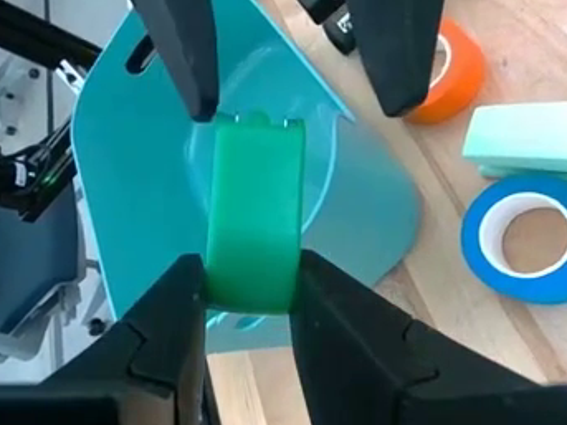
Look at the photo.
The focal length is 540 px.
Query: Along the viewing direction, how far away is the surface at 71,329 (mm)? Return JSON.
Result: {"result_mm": 1995}
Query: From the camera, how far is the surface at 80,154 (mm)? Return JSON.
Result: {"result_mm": 404}
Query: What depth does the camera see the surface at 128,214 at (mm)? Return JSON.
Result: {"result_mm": 400}
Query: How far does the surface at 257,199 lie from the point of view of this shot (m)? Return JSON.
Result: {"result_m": 0.099}
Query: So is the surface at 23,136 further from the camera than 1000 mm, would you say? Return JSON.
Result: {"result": true}
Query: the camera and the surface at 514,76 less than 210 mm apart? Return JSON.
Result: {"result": false}
